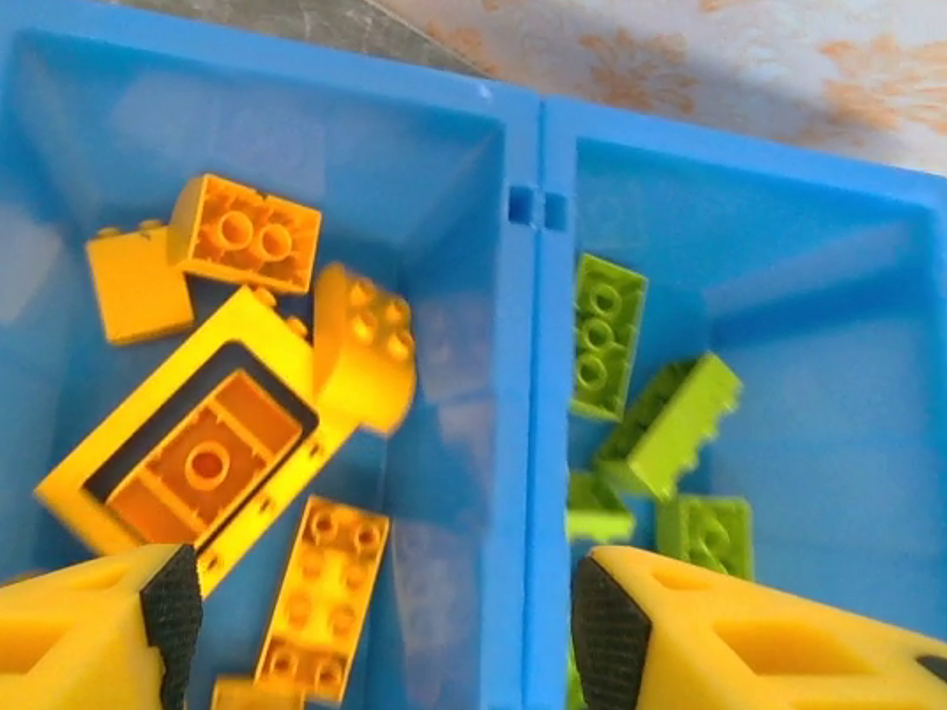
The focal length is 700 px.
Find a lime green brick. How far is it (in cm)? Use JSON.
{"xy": [608, 292], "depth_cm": 29.3}
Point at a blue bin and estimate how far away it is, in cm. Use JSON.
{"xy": [87, 106], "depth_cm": 20.6}
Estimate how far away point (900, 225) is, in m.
0.235
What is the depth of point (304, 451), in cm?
24.2
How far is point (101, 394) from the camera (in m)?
0.260
